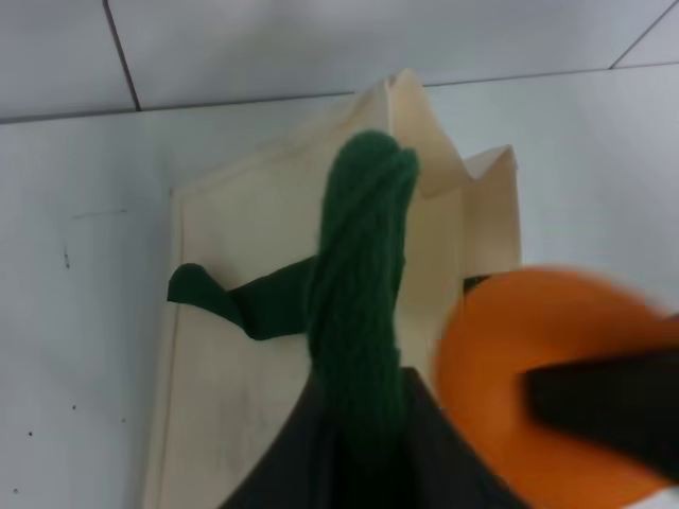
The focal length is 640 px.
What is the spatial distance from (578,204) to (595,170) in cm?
3.5

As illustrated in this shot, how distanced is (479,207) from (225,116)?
0.22m

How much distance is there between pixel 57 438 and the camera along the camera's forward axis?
455 millimetres

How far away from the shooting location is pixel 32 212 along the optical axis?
492 millimetres

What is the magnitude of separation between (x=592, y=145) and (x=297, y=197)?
10.26 inches

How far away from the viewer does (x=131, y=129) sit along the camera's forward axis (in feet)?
1.69

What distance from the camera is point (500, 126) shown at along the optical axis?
0.55m

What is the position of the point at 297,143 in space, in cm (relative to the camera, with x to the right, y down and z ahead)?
(-3.2, -8.3, 50.1)

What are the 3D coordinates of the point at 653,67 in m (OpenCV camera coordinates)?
(0.278, -0.162, 0.577)

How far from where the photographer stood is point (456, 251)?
0.51m

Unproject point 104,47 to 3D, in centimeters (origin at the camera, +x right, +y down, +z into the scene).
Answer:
(-15.9, -13.9, 44.4)

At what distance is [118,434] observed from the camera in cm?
45.9

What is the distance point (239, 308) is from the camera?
452 millimetres

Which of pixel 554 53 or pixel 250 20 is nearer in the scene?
pixel 250 20

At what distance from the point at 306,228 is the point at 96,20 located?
0.630 feet

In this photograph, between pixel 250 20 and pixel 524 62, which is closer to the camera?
pixel 250 20

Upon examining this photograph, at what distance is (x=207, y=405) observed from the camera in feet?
1.53

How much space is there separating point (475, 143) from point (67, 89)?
323 millimetres

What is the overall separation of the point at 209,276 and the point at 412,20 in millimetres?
234

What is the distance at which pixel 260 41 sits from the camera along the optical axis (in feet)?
1.51
